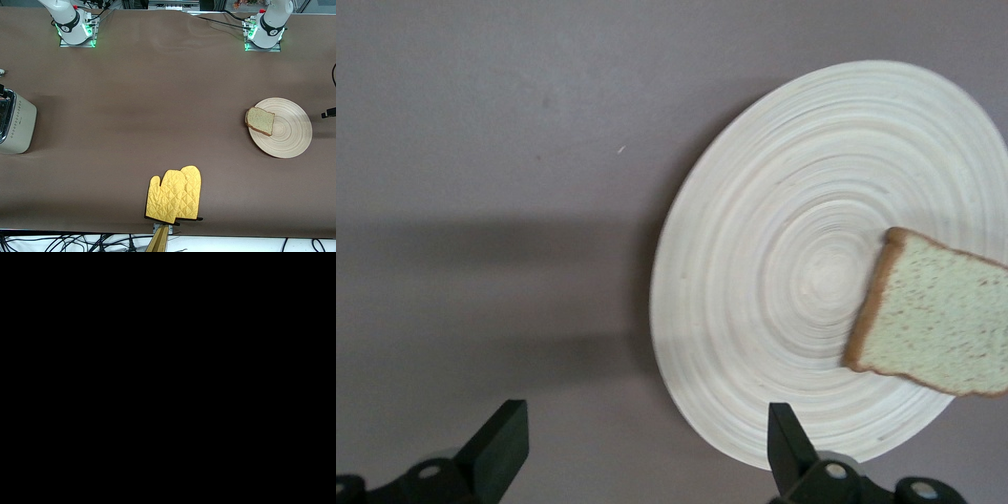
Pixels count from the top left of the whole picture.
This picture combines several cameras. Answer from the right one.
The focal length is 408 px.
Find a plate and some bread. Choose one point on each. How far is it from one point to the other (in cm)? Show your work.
Plate: at (756, 273), depth ≈ 28.6 cm
Bread: at (940, 315), depth ≈ 30.7 cm
Difference in the image plane ≈ 14.8 cm
Depth difference = 30.7 − 28.6 = 2.1 cm
Distance = √(difference in the image plane² + depth difference²) = √(14.8² + 2.1²) = 14.9 cm
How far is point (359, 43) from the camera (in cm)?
20.0
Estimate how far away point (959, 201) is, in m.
0.31
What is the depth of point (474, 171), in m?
0.23
